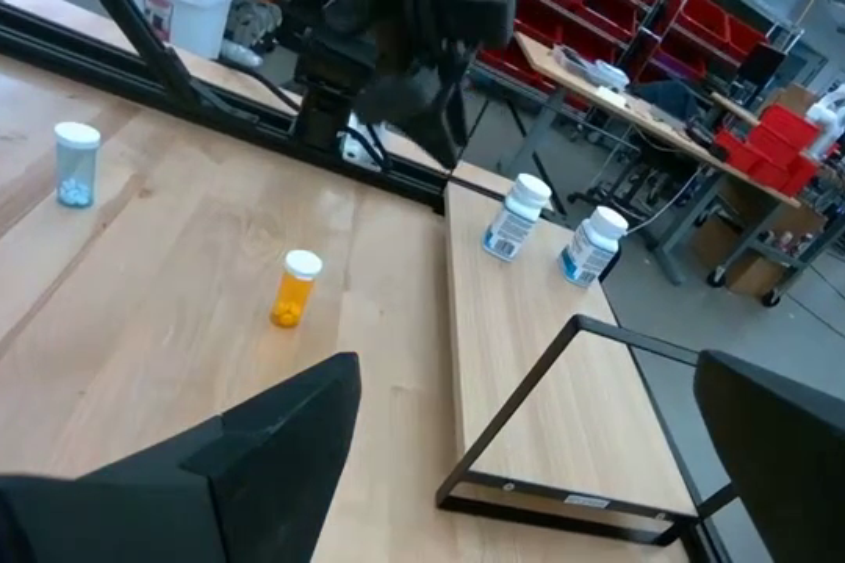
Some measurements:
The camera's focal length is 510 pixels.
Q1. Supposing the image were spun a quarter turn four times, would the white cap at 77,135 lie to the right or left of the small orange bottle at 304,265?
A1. left

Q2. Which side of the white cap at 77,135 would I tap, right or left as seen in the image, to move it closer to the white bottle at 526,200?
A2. left

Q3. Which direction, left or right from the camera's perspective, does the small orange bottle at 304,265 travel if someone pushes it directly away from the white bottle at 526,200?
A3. left

